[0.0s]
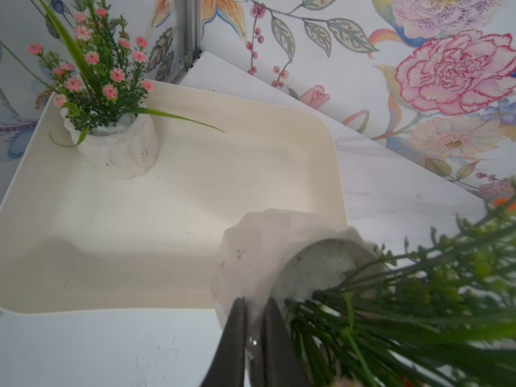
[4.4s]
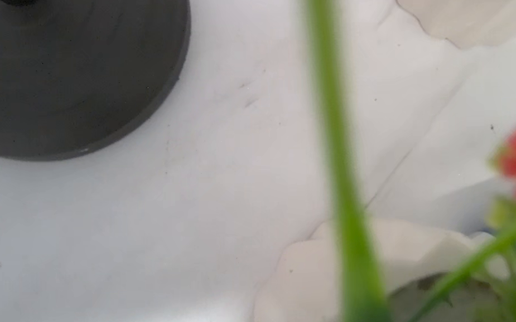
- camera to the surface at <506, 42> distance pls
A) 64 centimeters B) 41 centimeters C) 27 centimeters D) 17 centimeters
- D
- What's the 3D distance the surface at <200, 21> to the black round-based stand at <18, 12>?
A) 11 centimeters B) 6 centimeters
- B
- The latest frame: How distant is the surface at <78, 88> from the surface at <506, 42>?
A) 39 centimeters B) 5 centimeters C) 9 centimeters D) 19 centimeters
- D
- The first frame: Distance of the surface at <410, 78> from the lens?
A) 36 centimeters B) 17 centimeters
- A
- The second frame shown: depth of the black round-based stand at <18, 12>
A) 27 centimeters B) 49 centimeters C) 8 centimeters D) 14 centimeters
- D
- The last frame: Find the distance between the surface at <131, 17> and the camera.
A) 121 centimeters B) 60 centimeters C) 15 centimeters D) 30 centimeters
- C
